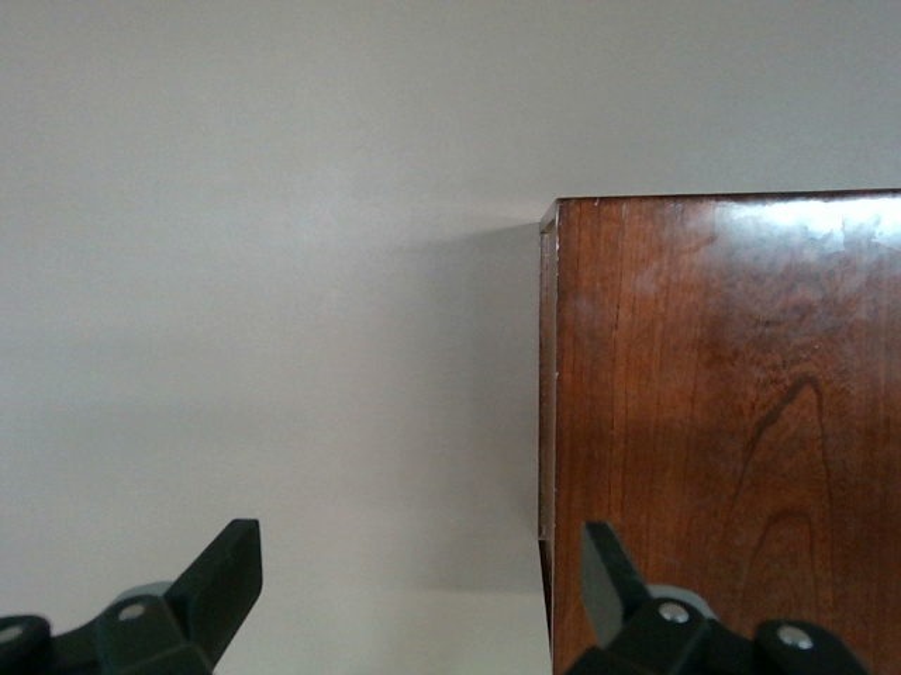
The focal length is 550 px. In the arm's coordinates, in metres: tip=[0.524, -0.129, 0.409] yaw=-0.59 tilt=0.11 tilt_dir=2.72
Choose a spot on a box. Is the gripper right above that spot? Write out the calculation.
Box: pixel (732, 422)
Where the gripper would land: (487, 360)
Error right in the image ≈ 0.169 m
Error up in the image ≈ -0.013 m
Image right, in the arm's axes = (cos(yaw), sin(yaw)) = (cos(-0.59), sin(-0.59)) = (0.831, -0.556)
Image up, in the arm's axes = (-sin(yaw), cos(yaw)) = (0.556, 0.831)
Move = error right × image right + error up × image up = 0.169 × (0.831, -0.556) + (-0.013) × (0.556, 0.831) = (0.133, -0.105) m
Target = tip + move = (0.524, -0.129) + (0.133, -0.105) = (0.657, -0.234) m
Length of the move = √(0.133² + (-0.105)²) = 0.169 m
Lined up (within 0.02 m)? 0.169 ≥ 0.02, so no
